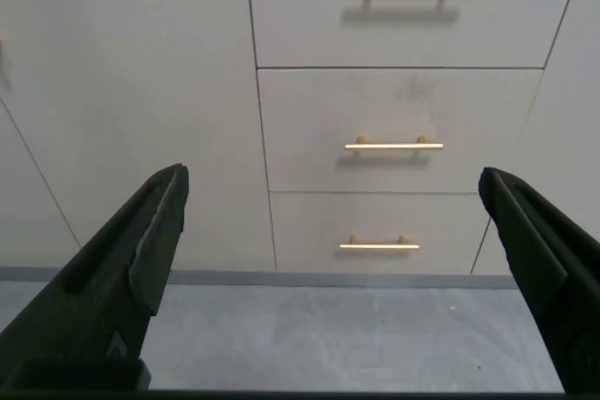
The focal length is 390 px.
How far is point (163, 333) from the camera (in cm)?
78.8
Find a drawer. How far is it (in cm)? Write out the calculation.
Position in the image: (325, 26)
Edge pixels: (254, 21), (559, 21)
Apparent span = 559 - 254 = 305 px
True span ≈ 40.5 cm
Distance from the camera = focal length × true span / apparent span = 390 × 40.5 / 305 = 51.8 cm
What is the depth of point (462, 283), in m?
0.85
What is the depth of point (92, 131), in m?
0.64
